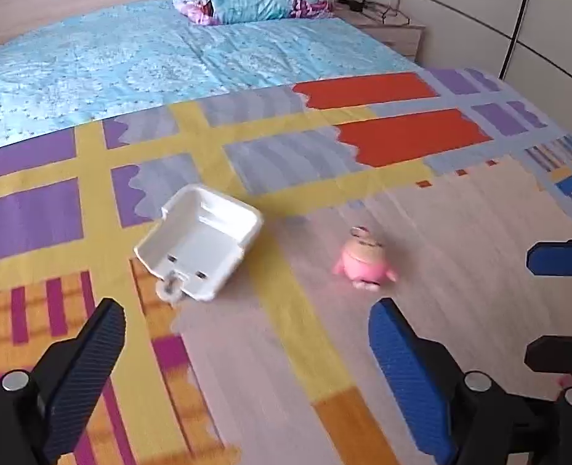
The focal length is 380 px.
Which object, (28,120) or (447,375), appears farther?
(28,120)

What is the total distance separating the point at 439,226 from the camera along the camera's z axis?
0.866ft

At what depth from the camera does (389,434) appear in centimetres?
16.6

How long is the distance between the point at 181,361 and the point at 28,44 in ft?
5.13

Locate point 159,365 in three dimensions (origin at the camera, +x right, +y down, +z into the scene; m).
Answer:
(-0.062, 0.068, 0.174)

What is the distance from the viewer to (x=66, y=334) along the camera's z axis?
0.17 m

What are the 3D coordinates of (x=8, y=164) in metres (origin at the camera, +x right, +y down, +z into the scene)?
(-0.227, -0.053, 0.245)

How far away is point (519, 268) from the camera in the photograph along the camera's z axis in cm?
24.6

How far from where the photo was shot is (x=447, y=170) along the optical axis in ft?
1.01

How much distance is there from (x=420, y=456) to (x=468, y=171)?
9.71 inches

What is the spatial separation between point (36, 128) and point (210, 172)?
710 mm

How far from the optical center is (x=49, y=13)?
1.19 metres

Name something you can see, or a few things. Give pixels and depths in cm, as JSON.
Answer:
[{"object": "bed", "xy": [128, 75], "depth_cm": 89.7}, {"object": "white foam food container", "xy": [200, 243], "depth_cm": 21.6}, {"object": "small pink toy pig", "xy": [363, 261], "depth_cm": 20.9}]

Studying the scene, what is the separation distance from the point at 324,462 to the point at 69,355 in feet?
0.43

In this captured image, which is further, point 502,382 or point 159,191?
point 159,191

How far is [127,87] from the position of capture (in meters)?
0.85

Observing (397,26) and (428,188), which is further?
(397,26)

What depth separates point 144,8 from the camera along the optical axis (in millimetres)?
1320
